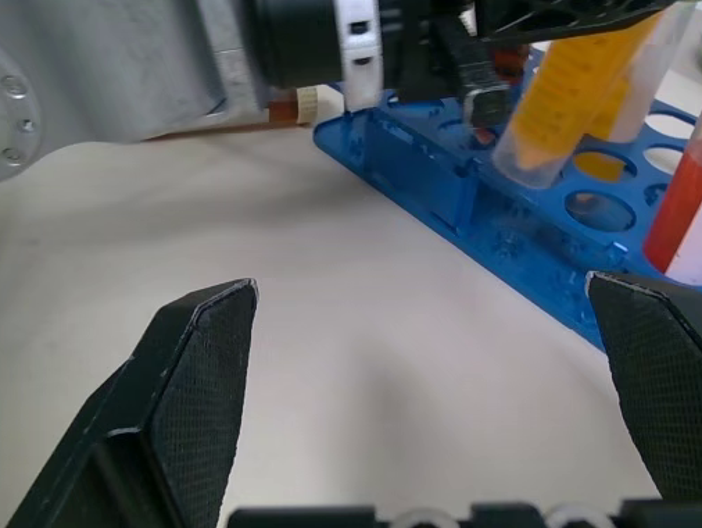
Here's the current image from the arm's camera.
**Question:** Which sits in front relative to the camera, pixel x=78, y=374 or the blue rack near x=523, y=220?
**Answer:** pixel x=78, y=374

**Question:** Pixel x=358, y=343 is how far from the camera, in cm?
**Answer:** 20.7cm.

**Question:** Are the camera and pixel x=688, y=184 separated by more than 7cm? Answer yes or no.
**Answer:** yes

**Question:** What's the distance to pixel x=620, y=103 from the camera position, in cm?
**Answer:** Estimated at 24.0cm.

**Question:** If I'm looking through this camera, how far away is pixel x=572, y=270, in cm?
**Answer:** Roughly 21.8cm from the viewpoint.

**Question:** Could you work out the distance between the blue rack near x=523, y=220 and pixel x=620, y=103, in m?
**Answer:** Somewhere around 0.072m.

